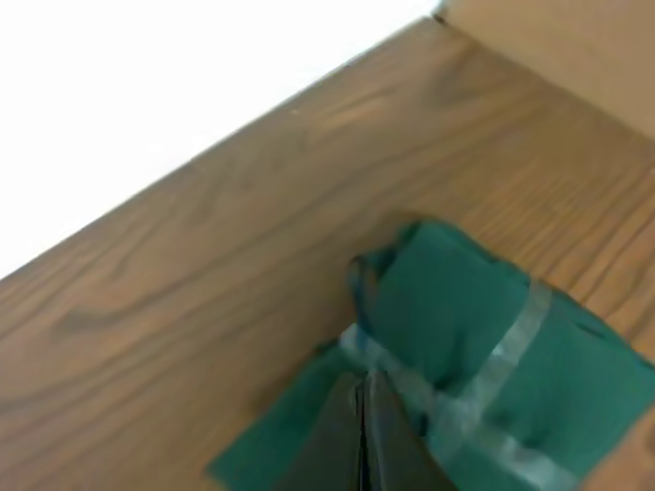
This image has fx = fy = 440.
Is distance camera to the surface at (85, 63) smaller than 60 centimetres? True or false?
true
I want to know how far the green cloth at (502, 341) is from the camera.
about 20.4 centimetres
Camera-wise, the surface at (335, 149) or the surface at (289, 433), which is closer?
the surface at (289, 433)
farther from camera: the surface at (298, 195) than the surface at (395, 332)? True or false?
true
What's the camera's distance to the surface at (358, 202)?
about 30.4 centimetres
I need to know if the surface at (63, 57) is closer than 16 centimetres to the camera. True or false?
false
